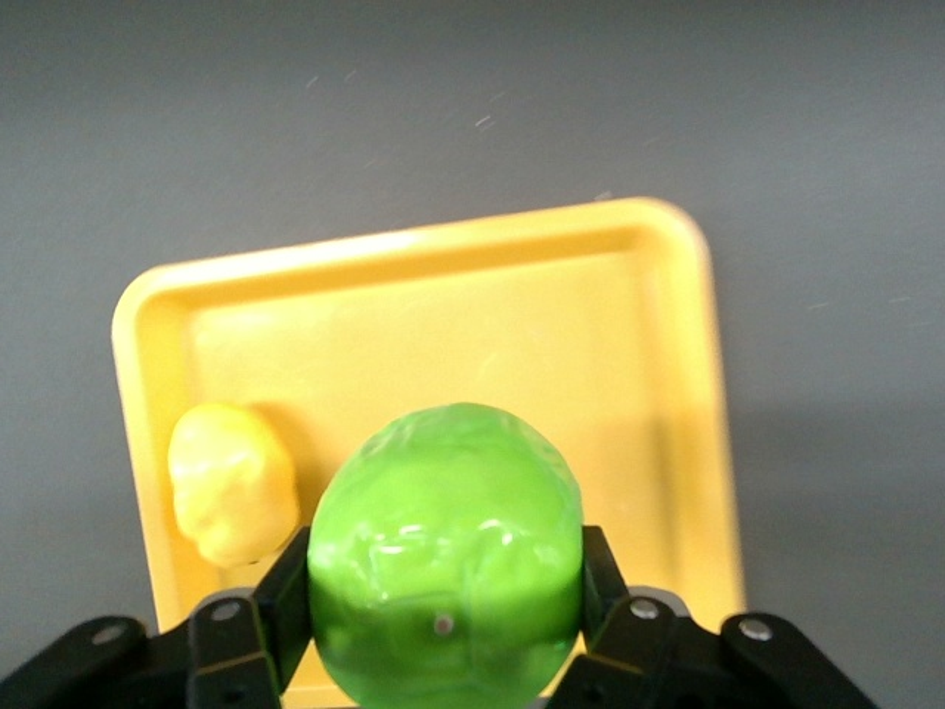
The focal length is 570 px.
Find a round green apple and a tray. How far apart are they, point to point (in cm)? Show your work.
Round green apple: at (445, 545), depth ≈ 12.0 cm
Tray: at (569, 316), depth ≈ 32.6 cm
Gap in the image plane ≈ 8.6 cm
Depth gap = 32.6 - 12.0 = 20.6 cm
Straight-line distance = sqrt(gap in the image plane^2 + depth gap^2) = sqrt(8.6^2 + 20.6^2) = 22.3 cm
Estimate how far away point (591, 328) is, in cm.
32.5
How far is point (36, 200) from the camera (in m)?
0.347
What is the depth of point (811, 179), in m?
0.314
